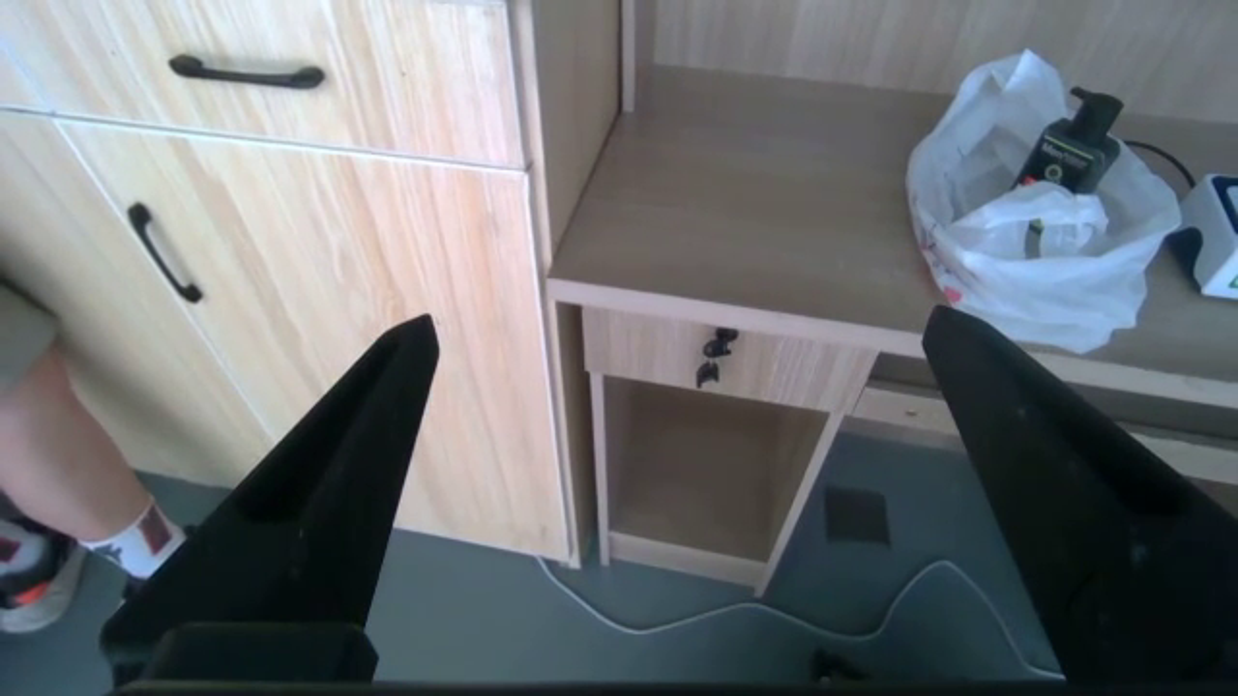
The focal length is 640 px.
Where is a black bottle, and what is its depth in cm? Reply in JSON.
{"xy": [1076, 147], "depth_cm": 54.8}
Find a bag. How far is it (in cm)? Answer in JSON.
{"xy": [1051, 287], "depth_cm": 47.9}
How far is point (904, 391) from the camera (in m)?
0.59
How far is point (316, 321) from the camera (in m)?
0.66
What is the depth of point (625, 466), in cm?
98.9
